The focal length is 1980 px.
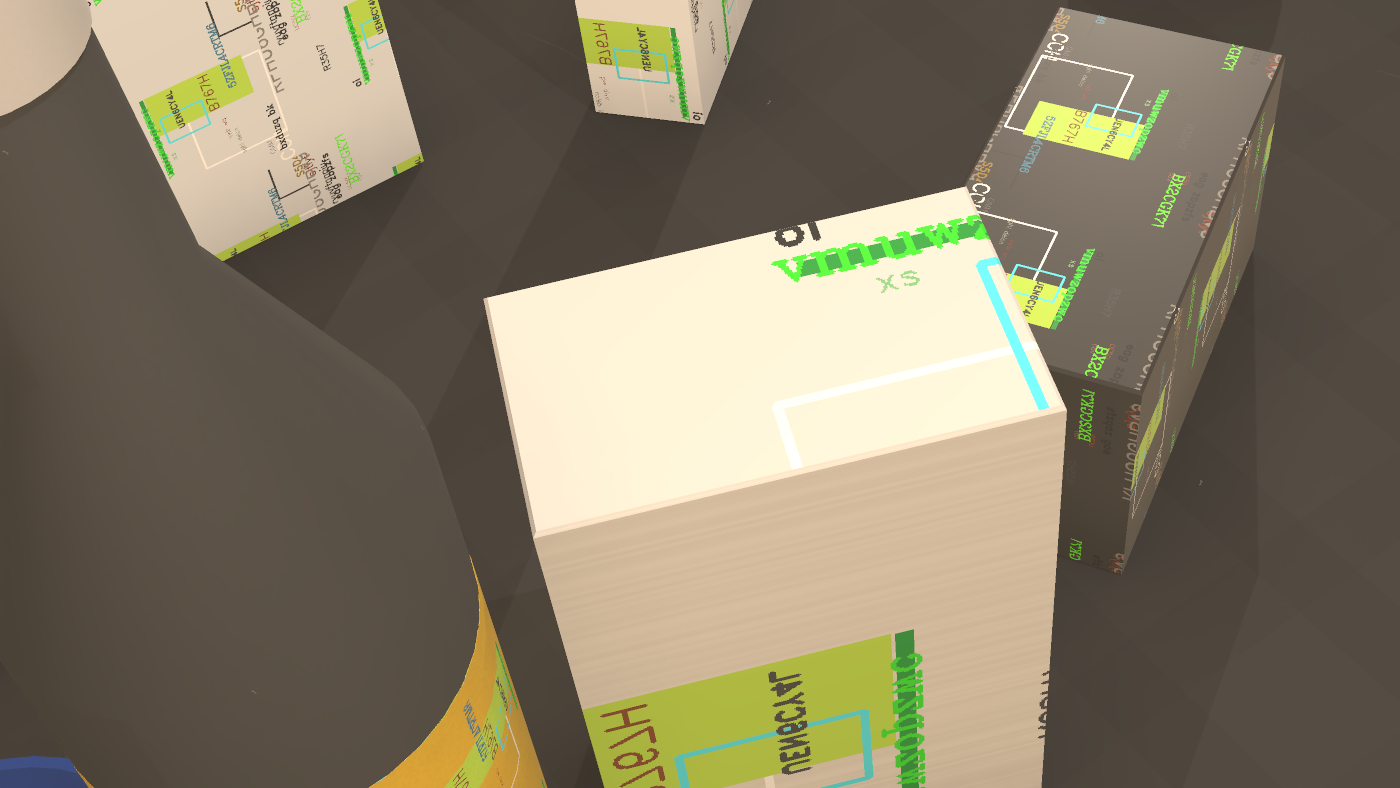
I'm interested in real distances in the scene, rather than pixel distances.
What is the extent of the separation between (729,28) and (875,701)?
30.2 centimetres

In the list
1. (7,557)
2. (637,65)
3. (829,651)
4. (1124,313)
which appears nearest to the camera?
(7,557)

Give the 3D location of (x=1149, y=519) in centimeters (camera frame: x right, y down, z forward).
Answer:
(11.9, 3.3, 52.3)

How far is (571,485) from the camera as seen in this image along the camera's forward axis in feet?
1.143

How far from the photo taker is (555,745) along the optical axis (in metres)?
0.498

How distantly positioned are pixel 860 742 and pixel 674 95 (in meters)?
0.271

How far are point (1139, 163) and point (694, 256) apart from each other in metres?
0.169

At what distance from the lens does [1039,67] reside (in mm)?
528

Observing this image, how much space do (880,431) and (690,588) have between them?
47 millimetres

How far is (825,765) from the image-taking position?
1.397ft

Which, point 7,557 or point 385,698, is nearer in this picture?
point 7,557

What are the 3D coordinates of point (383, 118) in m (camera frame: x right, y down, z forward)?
(-0.099, -0.086, 0.617)

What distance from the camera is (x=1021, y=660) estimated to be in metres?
0.411

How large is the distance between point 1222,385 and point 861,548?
0.217 metres

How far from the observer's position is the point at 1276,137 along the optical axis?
60.8cm

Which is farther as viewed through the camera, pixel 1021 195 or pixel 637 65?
pixel 637 65

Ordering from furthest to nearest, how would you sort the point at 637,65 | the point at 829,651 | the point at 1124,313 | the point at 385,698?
the point at 637,65 > the point at 1124,313 > the point at 829,651 > the point at 385,698

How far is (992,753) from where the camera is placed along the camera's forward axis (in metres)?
0.438

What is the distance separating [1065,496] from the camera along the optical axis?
49.8 centimetres

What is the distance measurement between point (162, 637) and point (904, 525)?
140 millimetres

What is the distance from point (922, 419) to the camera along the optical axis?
1.148 feet

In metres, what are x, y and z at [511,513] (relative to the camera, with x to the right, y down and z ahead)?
(-0.052, 0.033, 0.545)

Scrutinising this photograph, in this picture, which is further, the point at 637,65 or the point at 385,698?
the point at 637,65
